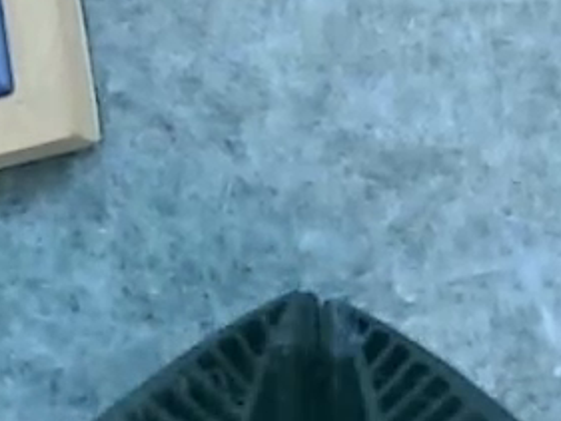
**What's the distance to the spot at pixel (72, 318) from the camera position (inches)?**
~5.9 in

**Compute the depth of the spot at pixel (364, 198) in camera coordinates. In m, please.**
~0.139 m

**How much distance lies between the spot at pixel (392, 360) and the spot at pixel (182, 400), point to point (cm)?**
~2.6 cm

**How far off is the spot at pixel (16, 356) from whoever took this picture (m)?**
~0.151 m

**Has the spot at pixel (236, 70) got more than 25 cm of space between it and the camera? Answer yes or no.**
no

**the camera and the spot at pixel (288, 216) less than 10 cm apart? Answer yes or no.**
no

